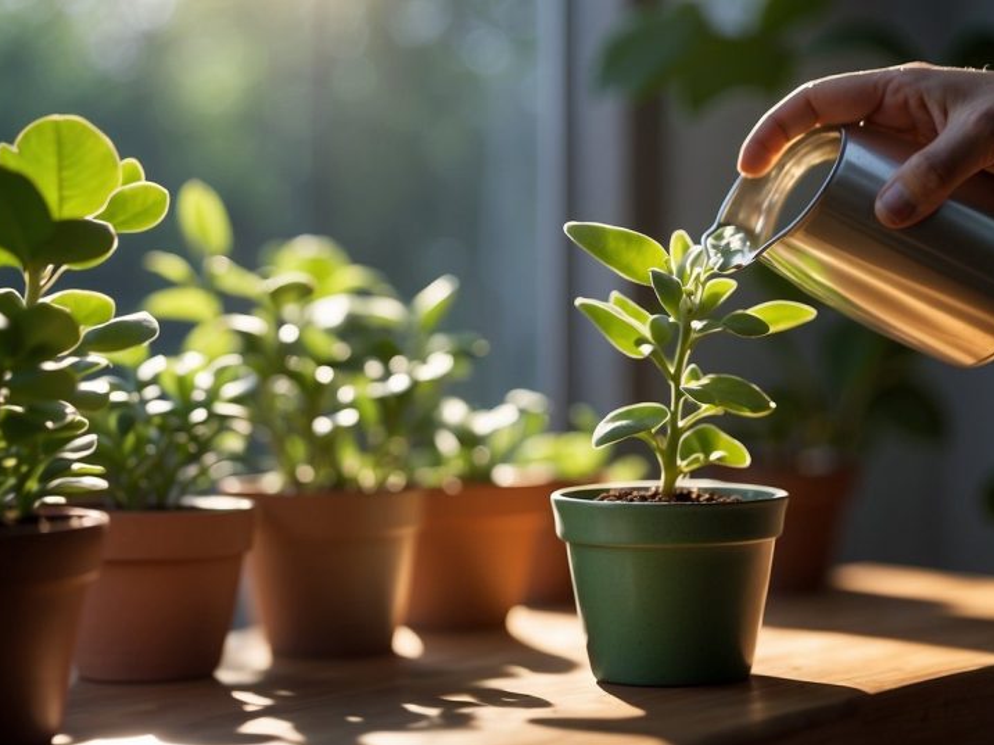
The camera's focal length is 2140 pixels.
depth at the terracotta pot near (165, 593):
91 centimetres
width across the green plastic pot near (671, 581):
8 centimetres
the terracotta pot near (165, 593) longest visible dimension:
9 centimetres
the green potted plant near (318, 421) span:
24 centimetres
